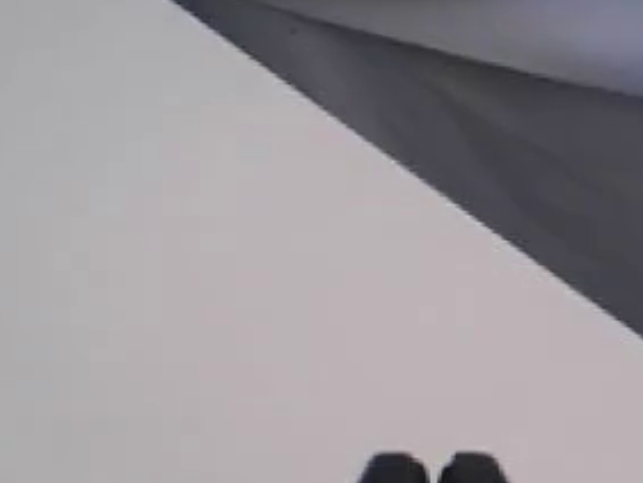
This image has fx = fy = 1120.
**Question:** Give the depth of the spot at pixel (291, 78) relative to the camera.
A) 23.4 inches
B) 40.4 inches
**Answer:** B

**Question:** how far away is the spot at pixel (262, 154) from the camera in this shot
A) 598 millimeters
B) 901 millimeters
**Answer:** A

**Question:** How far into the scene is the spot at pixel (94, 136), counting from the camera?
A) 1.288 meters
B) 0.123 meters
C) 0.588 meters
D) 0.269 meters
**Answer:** C

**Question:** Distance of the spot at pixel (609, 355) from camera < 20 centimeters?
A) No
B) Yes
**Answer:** A

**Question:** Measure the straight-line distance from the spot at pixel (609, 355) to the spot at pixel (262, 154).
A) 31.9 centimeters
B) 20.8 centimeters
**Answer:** B

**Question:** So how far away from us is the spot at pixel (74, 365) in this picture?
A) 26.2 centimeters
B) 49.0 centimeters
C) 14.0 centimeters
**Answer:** B

